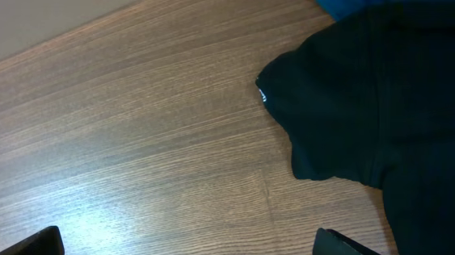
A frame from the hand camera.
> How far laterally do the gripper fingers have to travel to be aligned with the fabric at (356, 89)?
It's 0.160 meters right.
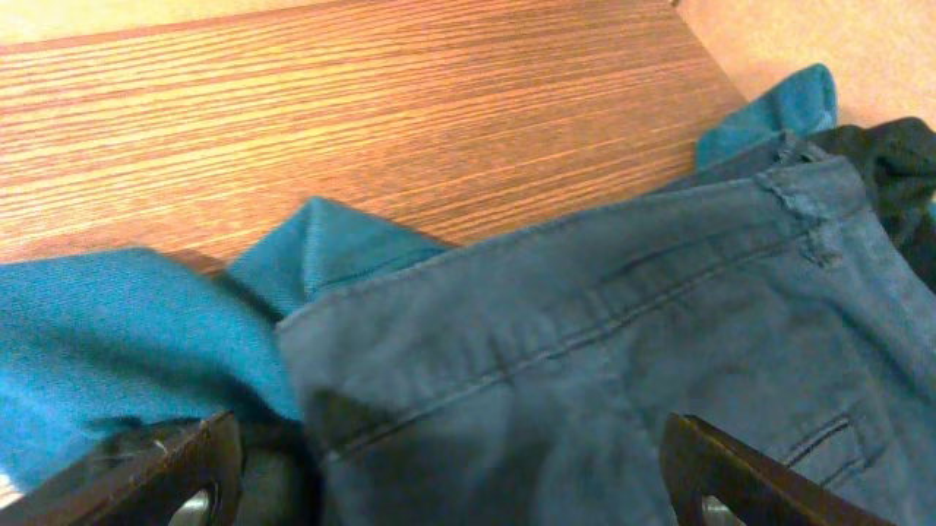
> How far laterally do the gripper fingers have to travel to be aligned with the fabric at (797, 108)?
It's 0.152 meters right.
